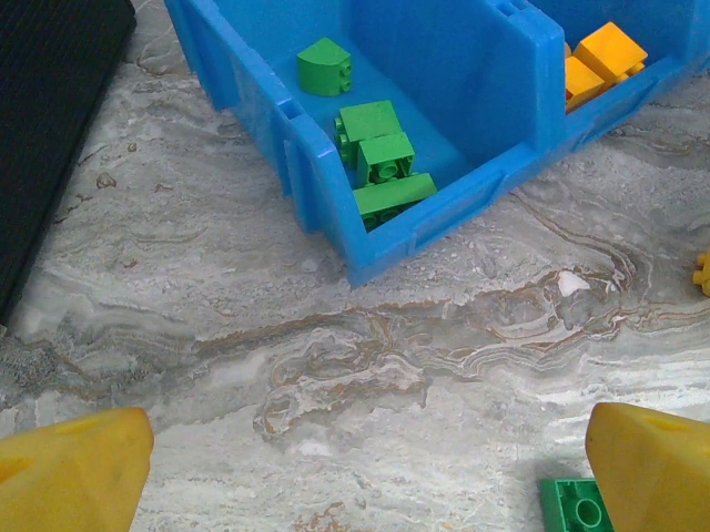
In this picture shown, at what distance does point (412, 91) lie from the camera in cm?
35.6

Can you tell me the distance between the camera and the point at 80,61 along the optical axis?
1.004 ft

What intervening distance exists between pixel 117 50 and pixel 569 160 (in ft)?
1.227

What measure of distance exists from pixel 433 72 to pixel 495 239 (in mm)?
135

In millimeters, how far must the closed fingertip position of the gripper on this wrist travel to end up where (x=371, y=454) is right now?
171

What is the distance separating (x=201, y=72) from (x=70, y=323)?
0.622 ft

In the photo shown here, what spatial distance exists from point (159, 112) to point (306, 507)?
1.017 ft

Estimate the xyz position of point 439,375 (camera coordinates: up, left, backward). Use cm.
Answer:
(-6.7, -4.9, -26.8)

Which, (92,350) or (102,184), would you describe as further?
(102,184)

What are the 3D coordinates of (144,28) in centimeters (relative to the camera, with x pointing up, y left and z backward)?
(21.6, 19.5, -39.0)

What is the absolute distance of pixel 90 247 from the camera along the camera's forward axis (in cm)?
29.6

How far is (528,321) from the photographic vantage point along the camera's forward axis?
0.937 ft

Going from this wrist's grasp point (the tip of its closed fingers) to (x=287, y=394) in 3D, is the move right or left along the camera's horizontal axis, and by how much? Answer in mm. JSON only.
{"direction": "left", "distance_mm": 45}

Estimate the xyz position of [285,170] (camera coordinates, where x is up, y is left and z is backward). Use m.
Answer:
(0.058, 0.045, -0.260)

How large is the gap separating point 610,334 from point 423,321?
12.4 centimetres

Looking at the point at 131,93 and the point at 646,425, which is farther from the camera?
the point at 131,93

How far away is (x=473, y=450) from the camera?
9.86 inches

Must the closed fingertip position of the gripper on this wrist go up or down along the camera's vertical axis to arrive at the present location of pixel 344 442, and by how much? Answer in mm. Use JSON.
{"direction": "down", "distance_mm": 66}

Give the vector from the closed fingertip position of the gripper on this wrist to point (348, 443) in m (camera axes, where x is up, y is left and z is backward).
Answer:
(-0.067, 0.008, -0.157)

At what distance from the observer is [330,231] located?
0.286m

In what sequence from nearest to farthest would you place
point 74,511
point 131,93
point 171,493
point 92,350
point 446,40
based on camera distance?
point 74,511, point 171,493, point 92,350, point 446,40, point 131,93

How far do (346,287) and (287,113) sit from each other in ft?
0.399

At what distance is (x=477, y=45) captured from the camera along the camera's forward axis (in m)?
0.274

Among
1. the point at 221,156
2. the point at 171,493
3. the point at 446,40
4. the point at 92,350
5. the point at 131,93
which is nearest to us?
the point at 171,493

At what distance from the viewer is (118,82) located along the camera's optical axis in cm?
36.1

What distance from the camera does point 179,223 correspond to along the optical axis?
0.307 meters

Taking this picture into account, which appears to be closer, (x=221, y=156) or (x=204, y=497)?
(x=204, y=497)
